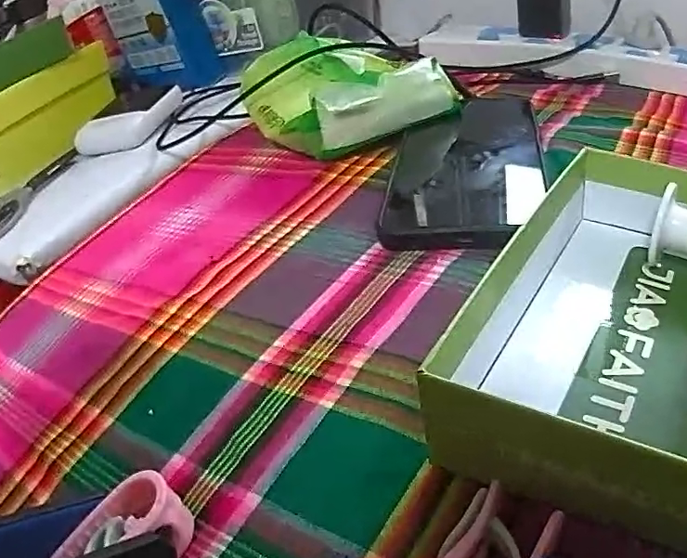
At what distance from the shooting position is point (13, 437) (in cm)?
20.2

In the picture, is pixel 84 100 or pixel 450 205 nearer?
pixel 450 205

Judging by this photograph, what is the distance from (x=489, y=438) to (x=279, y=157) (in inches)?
10.31

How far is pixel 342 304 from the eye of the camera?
0.219 m

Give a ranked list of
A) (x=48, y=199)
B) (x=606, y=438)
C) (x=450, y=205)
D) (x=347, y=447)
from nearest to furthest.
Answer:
(x=606, y=438) < (x=347, y=447) < (x=450, y=205) < (x=48, y=199)

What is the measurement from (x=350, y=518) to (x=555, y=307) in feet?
0.337

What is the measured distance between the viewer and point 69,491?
6.79 inches

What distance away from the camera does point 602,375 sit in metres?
0.160

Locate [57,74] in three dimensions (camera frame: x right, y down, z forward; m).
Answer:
(-0.273, -0.208, 0.473)

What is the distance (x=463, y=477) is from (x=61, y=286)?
24.6 centimetres

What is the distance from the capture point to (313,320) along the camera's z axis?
214 millimetres

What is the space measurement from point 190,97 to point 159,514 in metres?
0.484

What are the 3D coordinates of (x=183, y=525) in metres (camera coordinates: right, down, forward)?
(-0.046, 0.064, 0.142)

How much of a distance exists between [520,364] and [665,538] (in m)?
0.073

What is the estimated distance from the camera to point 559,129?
317 millimetres

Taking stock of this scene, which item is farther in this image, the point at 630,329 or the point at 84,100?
the point at 84,100

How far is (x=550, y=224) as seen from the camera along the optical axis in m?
0.197

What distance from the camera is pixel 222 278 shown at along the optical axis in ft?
0.828

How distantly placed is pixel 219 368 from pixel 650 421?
0.481 ft

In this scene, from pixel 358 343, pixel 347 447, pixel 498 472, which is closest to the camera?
pixel 498 472

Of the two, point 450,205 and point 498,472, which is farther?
point 450,205

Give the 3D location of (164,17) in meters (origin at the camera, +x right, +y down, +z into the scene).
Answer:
(-0.186, -0.273, 0.520)

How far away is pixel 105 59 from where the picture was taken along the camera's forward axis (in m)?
0.515
